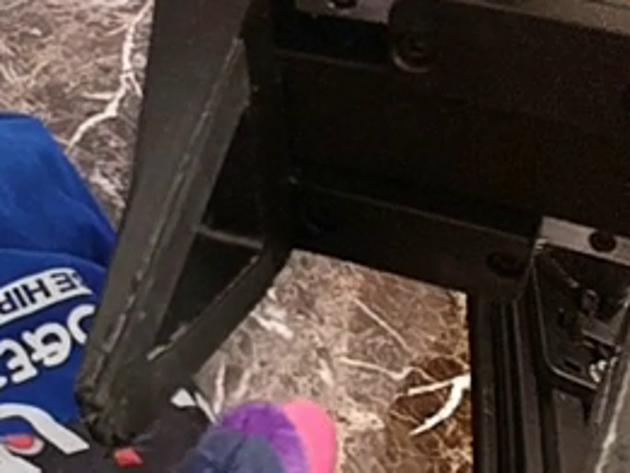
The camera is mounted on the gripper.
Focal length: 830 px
Taking 0.3 m as the threshold, is the point at (418, 266) beyond it from the camera?
[A] Yes
[B] No
=> B
Please report the distance between the lens and the point at (474, 215).
[A] 0.234 m
[B] 0.163 m
=> B
How far is the point at (266, 160) from me, looking through this camera?
[A] 0.158 m
[B] 0.089 m
=> A
which is nearer, the point at (281, 199) or the point at (621, 51)
[A] the point at (621, 51)
[B] the point at (281, 199)
=> A
Tell me the distance between the camera and the point at (457, 174).
[A] 0.239 m
[B] 0.162 m
=> B
